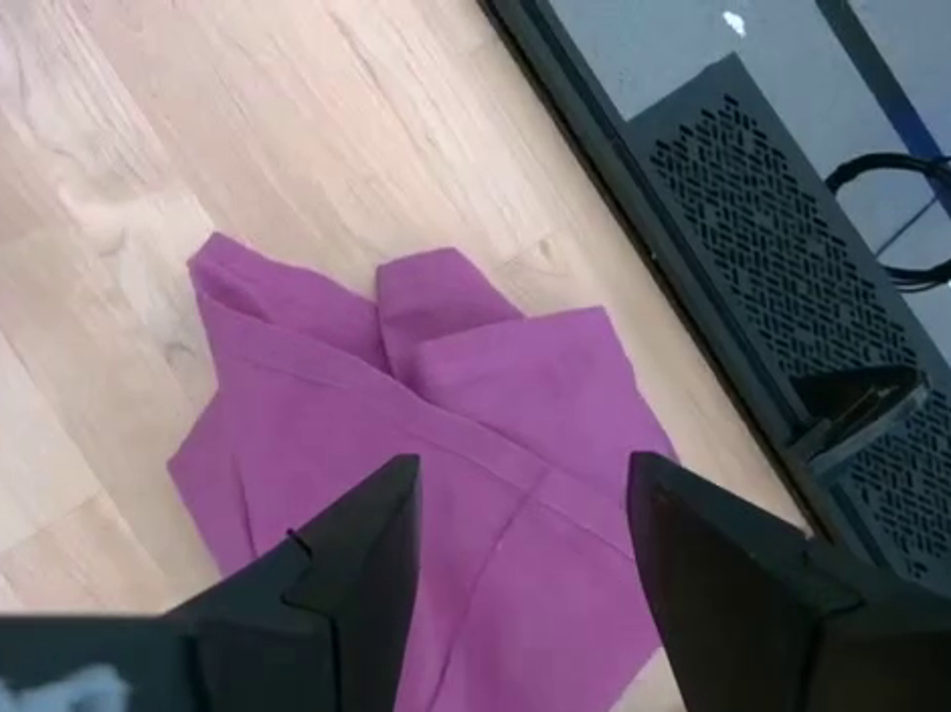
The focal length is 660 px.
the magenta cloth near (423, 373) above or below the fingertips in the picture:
above
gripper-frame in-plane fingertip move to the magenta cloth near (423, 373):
left 2.5 cm / down 3.4 cm
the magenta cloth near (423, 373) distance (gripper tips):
14.6 cm
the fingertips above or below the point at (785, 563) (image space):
above
